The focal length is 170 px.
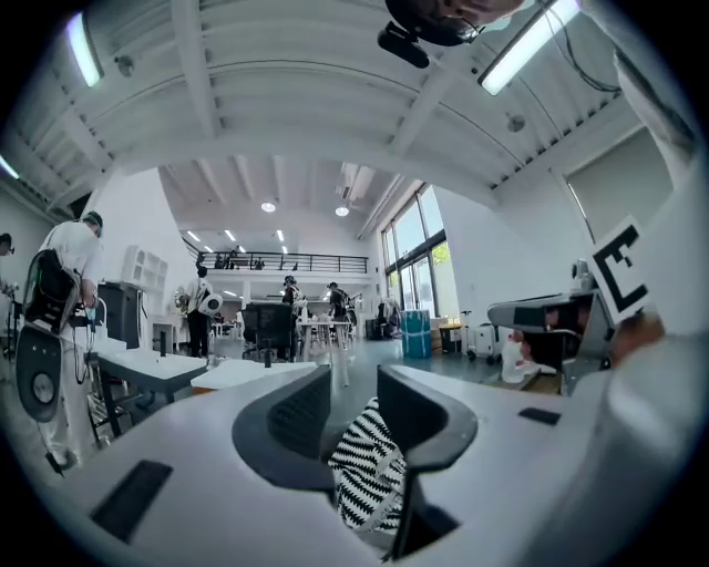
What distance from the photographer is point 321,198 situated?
20.387ft

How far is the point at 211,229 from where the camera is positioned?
539.2cm

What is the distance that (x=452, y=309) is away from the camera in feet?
11.977

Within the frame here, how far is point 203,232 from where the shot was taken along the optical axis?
5376mm

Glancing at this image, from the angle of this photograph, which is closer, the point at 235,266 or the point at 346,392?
the point at 346,392

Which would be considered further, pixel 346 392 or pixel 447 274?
pixel 447 274

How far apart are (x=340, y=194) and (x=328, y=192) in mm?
862

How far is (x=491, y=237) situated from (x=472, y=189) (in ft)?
3.249

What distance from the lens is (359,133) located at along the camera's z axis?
144.7 cm

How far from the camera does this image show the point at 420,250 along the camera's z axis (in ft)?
15.300

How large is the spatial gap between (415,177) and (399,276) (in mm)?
4237

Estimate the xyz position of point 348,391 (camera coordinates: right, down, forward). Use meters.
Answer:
(-0.063, 1.161, 1.605)

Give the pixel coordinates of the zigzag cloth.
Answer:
(367, 468)

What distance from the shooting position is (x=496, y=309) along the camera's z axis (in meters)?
0.162

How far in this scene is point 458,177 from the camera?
6.028 ft

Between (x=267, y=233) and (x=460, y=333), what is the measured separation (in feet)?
23.412

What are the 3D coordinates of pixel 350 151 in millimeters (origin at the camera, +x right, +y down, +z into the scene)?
(-37, -1336, 1431)

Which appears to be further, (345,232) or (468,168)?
(345,232)
